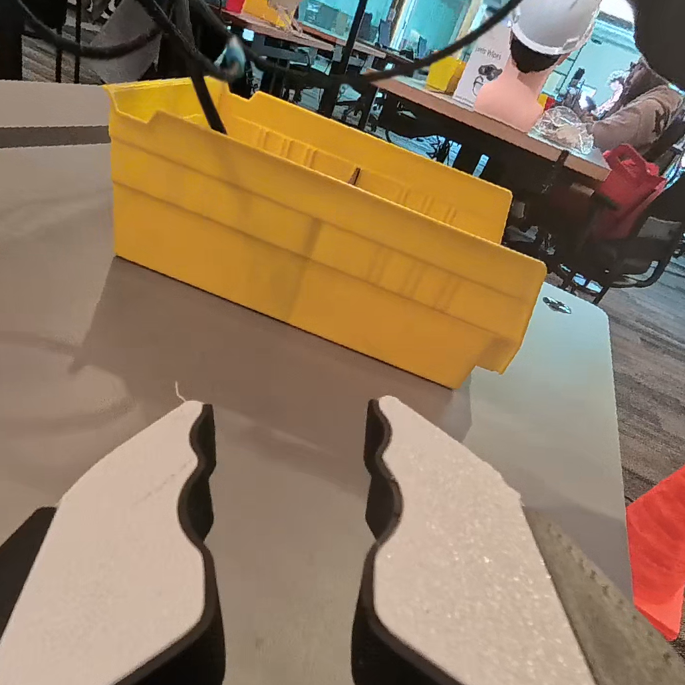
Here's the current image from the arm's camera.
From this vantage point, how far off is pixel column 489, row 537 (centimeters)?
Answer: The camera is 8.3 centimeters from pixel column 489, row 537.
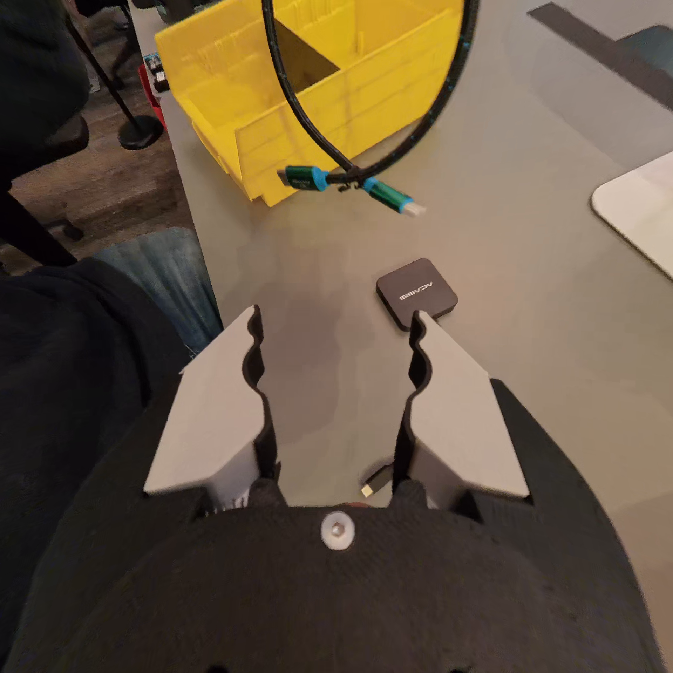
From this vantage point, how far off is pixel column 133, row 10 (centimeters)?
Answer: The camera is 60.5 centimeters from pixel column 133, row 10.
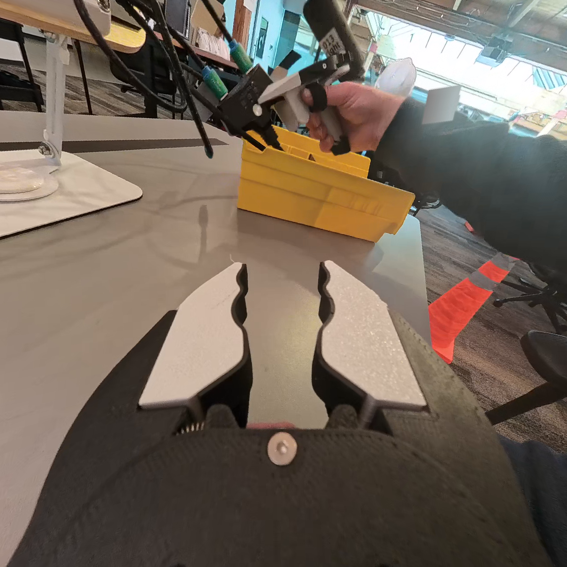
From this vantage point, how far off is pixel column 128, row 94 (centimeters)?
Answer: The camera is 376.1 centimeters from pixel column 128, row 94.
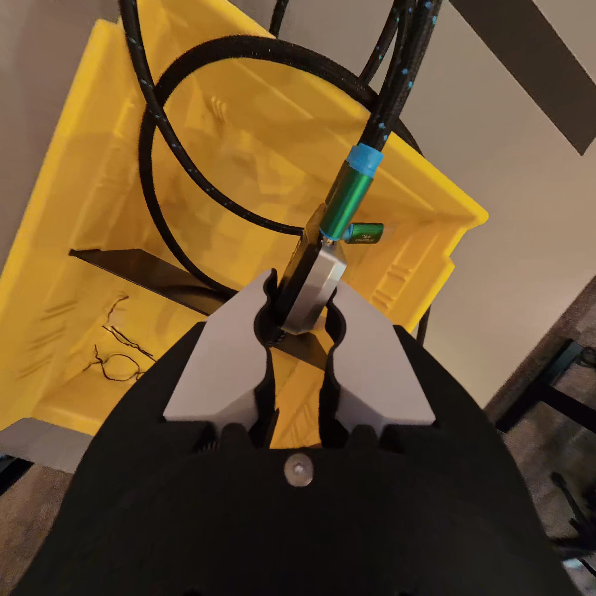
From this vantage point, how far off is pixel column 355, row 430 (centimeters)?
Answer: The camera is 6.0 centimeters from pixel column 355, row 430.
